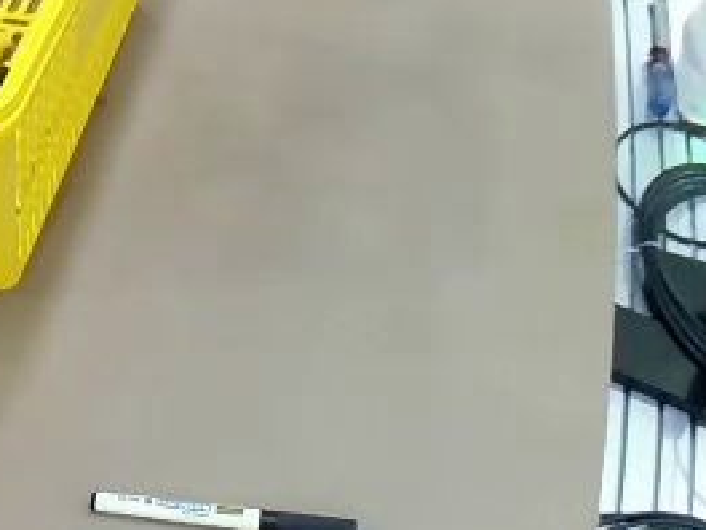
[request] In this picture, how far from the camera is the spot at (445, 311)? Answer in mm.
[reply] 575
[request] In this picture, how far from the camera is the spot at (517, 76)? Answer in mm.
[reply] 696
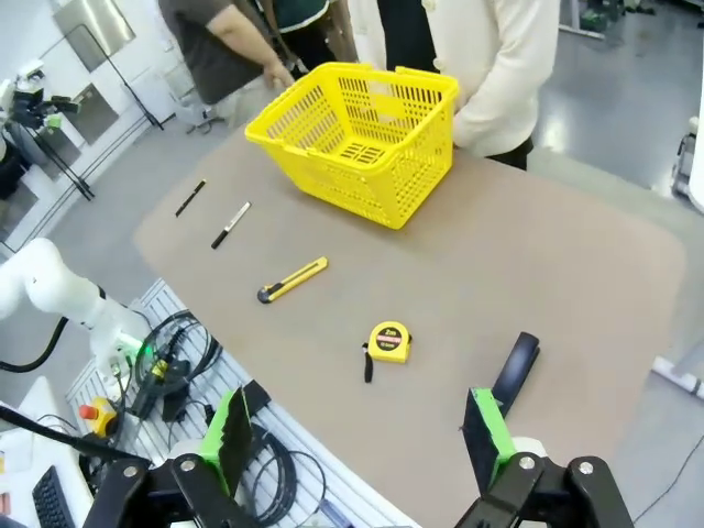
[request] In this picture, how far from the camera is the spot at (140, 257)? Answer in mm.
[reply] 2483
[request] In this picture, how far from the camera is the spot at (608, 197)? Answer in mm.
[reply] 1617
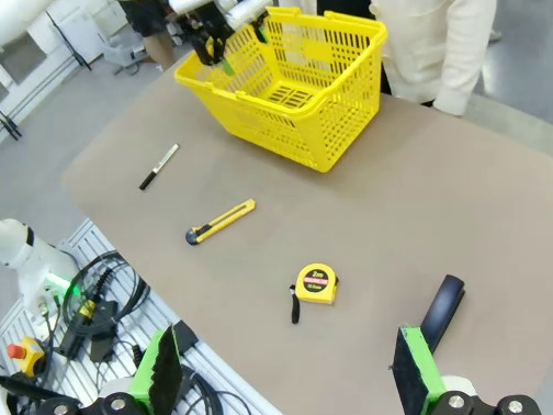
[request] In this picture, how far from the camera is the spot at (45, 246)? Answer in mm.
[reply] 910
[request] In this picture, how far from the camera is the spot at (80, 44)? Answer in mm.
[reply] 3659
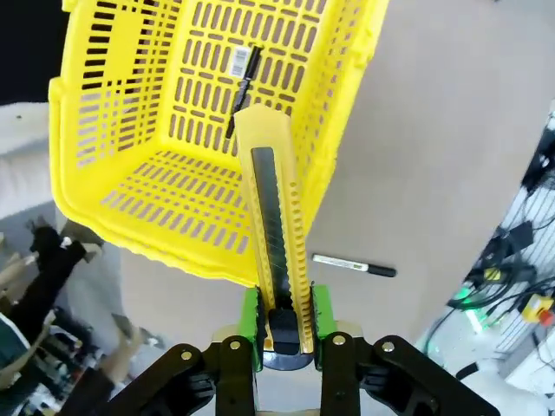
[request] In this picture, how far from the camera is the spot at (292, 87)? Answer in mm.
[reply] 376
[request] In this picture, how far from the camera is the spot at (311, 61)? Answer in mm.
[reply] 354
